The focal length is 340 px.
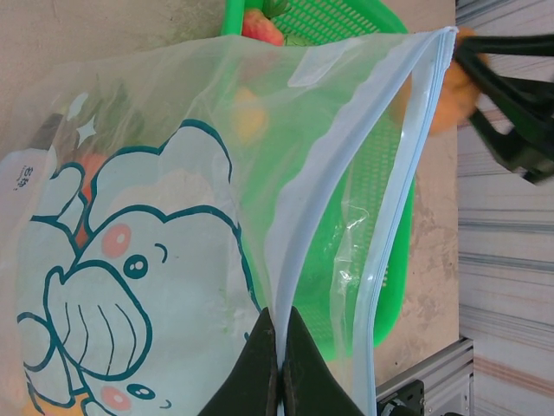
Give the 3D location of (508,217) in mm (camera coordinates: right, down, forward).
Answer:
(468, 22, 664)

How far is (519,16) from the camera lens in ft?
2.097

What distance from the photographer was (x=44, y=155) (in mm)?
248

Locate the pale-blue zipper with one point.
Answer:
[407, 173]

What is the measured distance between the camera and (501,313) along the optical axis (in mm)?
679

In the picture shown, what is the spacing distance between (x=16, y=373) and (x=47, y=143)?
0.170m

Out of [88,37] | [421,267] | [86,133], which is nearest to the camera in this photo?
[86,133]

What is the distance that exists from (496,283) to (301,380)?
2.563 feet

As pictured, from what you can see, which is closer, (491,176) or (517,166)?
(517,166)

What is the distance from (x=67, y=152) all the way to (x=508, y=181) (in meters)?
0.745

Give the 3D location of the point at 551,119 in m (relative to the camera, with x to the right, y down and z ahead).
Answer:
(0.162, -0.050, 0.194)

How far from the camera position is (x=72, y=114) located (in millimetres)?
264

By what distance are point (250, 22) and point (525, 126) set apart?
245 mm

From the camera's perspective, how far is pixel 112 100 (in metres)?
0.270

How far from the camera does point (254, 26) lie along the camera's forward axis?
0.319 m

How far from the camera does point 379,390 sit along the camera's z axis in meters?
0.528

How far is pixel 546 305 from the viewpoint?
621 mm
